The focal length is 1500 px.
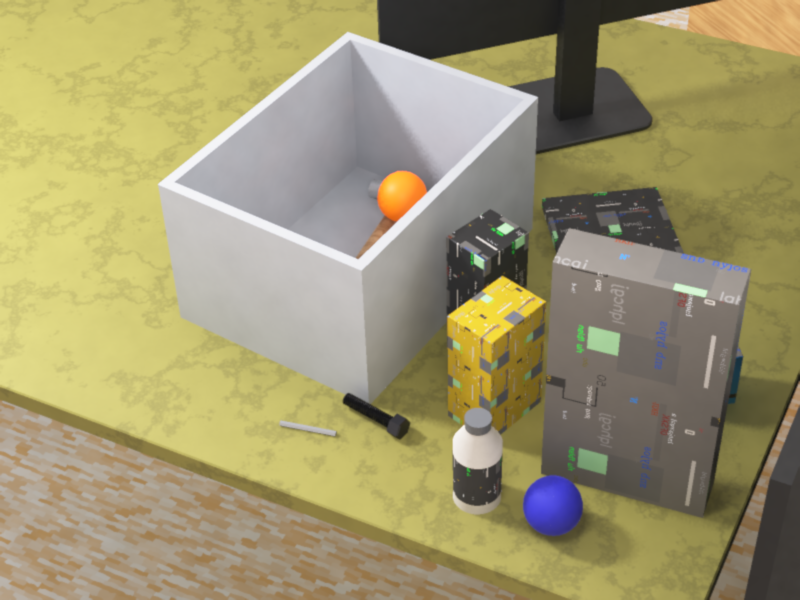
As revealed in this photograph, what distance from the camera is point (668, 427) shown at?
63.62 inches

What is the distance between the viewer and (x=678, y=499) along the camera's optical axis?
1.68 m

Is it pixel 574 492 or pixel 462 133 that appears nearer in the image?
pixel 574 492

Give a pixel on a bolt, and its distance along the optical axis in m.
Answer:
(379, 416), 1.794 m

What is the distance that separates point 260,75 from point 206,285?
600 millimetres

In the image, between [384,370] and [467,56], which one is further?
[467,56]

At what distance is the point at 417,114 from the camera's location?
205.3 cm

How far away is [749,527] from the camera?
8.848 ft

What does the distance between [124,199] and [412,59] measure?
473 mm

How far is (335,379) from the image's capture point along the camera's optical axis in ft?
6.04

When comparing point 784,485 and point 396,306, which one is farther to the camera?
point 396,306

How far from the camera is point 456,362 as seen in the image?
68.55 inches

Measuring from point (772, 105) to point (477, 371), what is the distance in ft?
2.72

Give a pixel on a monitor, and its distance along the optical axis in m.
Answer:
(499, 22), 2.127 m

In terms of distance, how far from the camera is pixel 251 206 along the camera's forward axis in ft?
6.51

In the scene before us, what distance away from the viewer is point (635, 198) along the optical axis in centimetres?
209.6

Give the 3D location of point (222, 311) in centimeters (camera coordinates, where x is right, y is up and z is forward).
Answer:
(-22.5, -1.5, 189.6)

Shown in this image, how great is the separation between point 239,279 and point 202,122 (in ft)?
1.72

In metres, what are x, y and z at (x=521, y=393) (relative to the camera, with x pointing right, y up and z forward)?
(0.145, -0.111, 1.780)
